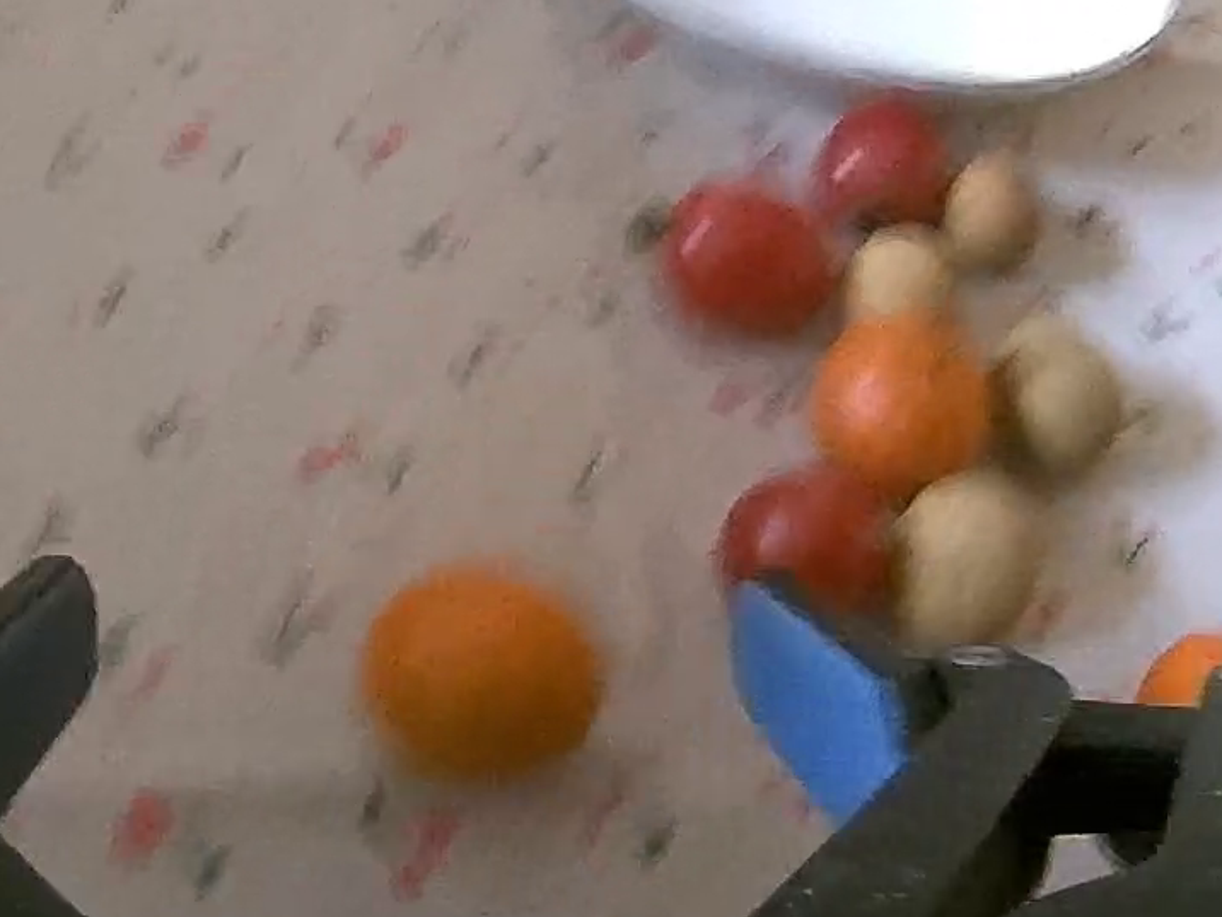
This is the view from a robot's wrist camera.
To grasp the orange at pixel 478,670, what opening width is needed? Give it in centimetres.
approximately 3.5 centimetres
Next: the cherry-print cloth or the orange at pixel 478,670, which is closer to the camera?
the orange
How far back from the lens is the red tomato at pixel 886,161? Give it in centimetres.
approximately 25.7 centimetres
